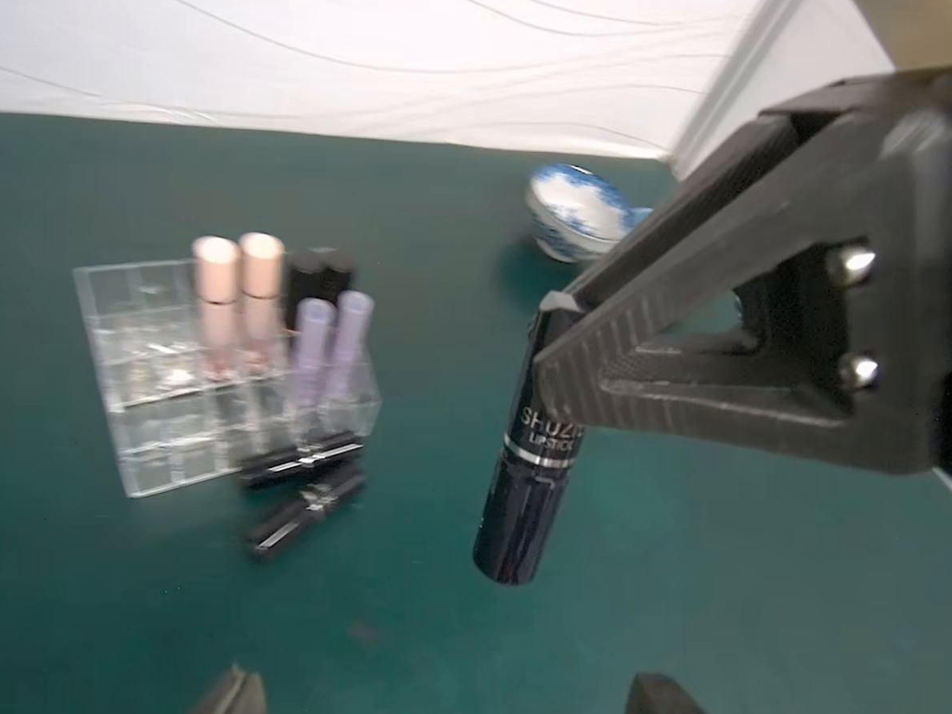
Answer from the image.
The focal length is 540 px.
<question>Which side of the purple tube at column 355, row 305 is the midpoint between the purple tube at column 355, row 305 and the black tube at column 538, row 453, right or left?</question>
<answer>right</answer>
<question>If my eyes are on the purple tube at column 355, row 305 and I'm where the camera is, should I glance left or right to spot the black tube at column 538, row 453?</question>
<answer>right</answer>
